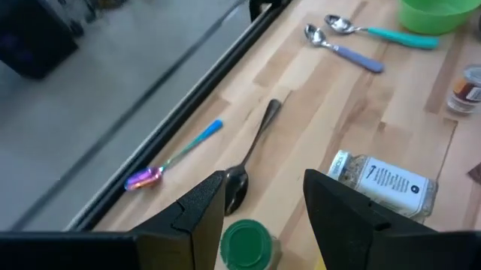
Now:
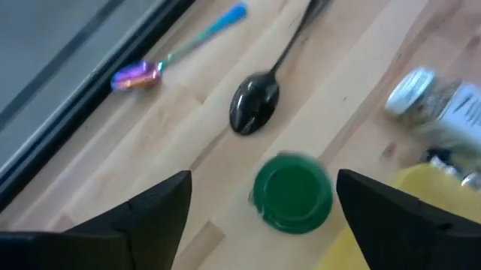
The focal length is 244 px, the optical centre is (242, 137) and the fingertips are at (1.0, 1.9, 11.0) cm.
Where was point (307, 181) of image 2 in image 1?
[255, 236]
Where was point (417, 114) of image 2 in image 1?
[346, 182]
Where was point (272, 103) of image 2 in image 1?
[245, 187]
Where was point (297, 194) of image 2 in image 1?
[249, 247]
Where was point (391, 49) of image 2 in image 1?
[326, 139]
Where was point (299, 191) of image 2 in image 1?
[250, 245]
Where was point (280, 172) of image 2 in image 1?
[239, 231]
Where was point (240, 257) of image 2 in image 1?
out of view
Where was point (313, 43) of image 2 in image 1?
[270, 141]
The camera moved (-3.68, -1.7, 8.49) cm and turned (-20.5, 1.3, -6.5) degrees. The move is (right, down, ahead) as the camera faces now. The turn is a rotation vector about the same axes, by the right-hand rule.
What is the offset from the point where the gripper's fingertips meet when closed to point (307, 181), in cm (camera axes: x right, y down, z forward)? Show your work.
Same point in image 1: (255, 236)
Lens distortion: small
Without the rotation = (255, 236) rotated by (20.5, -1.3, 6.5) degrees = (243, 144)
Parallax in x = 243 - 307 = -64 px
Pixels from centre = 243 - 242 = 1 px
Depth = (focal length × move right - pixels from centre × move ahead) / parallax = (244 × (-3.68) - 1 × 8.49) / (-64) = (-897.92 - 8.49) / (-64) = -906.41 / (-64) = 14.2 cm
Right of the camera = (x - centre x) × depth / focal length = (307 - 242) × 14.2 / 244 = 3.8 cm
Down from the camera = (y - centre y) × depth / focal length = (181 - 137) × 14.2 / 244 = 2.6 cm
From the fingertips = (right, down, depth) - fingertips = (3.8, 2.6, 14.2) - (1.0, 1.9, 11.0) = (2.8, 0.7, 3.2) cm
Between the fingers? no
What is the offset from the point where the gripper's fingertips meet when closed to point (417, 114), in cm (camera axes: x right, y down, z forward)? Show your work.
Same point in image 1: (346, 182)
Lens distortion: small
Without the rotation = (346, 182) rotated by (20.5, -1.3, 6.5) degrees = (338, 105)
Parallax in x = 338 - 417 = -79 px
Pixels from centre = 338 - 242 = 96 px
Depth = (focal length × move right - pixels from centre × move ahead) / parallax = (244 × (-3.68) - 96 × 8.49) / (-79) = (-897.92 - 815.04) / (-79) = -1712.96 / (-79) = 21.7 cm
Right of the camera ≈ 15.8 cm
Down from the camera ≈ -2.1 cm
From the fingertips = (right, down, depth) - fingertips = (15.8, -2.1, 21.7) - (1.0, 1.9, 11.0) = (14.8, -4.0, 10.7) cm
Between the fingers? no
